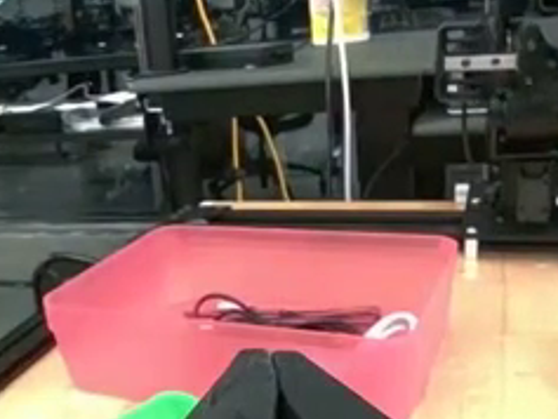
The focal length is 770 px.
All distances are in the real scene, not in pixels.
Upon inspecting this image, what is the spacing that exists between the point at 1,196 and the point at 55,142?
70.34 inches

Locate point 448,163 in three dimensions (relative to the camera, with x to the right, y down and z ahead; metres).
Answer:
(0.226, -0.060, 1.067)

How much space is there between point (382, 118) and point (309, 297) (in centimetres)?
50.0

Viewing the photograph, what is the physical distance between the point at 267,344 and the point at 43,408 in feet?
0.546

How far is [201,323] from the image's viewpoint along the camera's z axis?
460mm

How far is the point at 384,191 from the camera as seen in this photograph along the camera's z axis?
1.095 m

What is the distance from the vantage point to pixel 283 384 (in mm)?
92

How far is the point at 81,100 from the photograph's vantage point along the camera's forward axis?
7.864ft

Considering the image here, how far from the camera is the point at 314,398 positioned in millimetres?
88

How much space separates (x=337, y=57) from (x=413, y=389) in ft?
2.516

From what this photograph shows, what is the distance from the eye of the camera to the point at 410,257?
23.14 inches

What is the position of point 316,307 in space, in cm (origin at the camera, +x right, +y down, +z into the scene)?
(2.9, 8.0, 62.0)

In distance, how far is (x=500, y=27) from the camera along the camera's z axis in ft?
1.888

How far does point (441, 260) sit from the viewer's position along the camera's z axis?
22.74 inches

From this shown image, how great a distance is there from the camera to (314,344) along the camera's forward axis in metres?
0.437

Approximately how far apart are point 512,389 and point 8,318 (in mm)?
2545

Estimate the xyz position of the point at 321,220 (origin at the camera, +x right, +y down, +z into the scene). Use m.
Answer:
(0.043, 0.013, 0.839)
